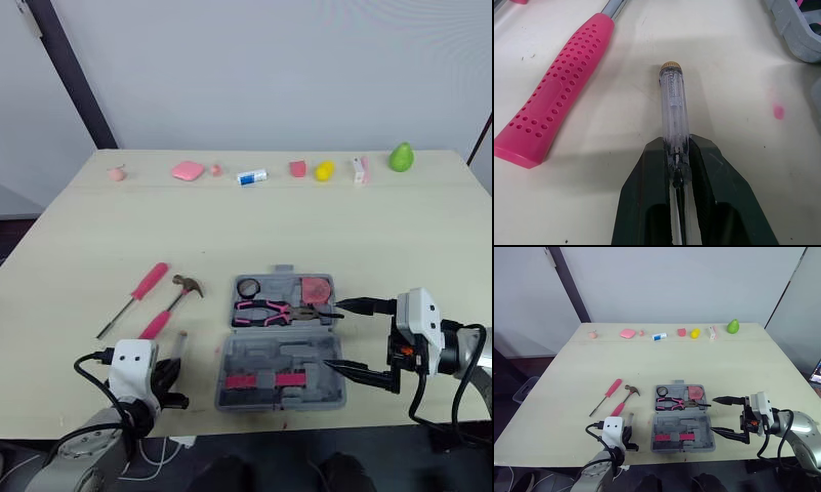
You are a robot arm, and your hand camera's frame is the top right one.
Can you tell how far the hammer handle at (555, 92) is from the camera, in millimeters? 106
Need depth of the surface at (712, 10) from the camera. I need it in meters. 0.145
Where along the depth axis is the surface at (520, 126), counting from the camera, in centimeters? 9.6
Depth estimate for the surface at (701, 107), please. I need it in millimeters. 113
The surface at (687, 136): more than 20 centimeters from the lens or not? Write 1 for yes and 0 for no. 0
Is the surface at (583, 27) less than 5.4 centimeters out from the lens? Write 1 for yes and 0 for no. 0
